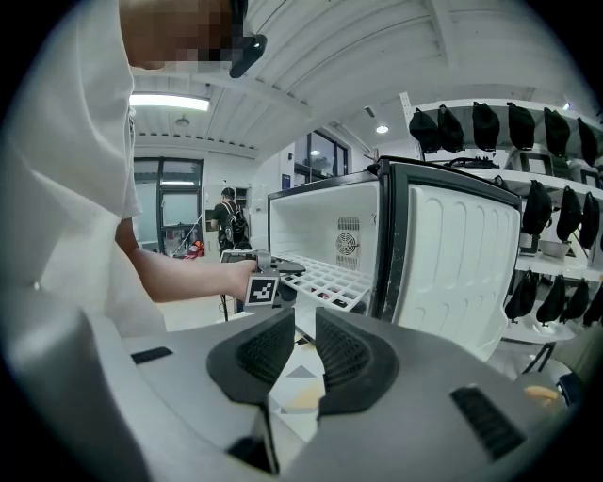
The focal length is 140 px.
(1) Which of pixel [382, 145] or pixel [300, 131] is the shorter distance from the camera?
Solution: pixel [300, 131]
(2) What's the z-distance of pixel [263, 238] from the camera? Round it. Don't use digits.
Solution: three hundred twenty-two centimetres
(3) Are the camera and pixel [262, 180] separated by more than 600 centimetres?
Solution: no
(4) Estimate how far pixel [263, 238] lies from pixel [262, 180] in the physical scene. Round it. Don't use digits.
Solution: one hundred fifty-two centimetres
(5) I'd like the distance from the camera to pixel [372, 120]. Round it. Don't use digits.
Solution: three hundred forty-three centimetres
(6) How much distance separates the camera from pixel [432, 228]? Round it. Don't use digits.
Solution: seventeen centimetres
(7) What's the distance from my viewpoint to pixel [306, 286]? Round it. Don't use digits.
Solution: twenty-seven centimetres
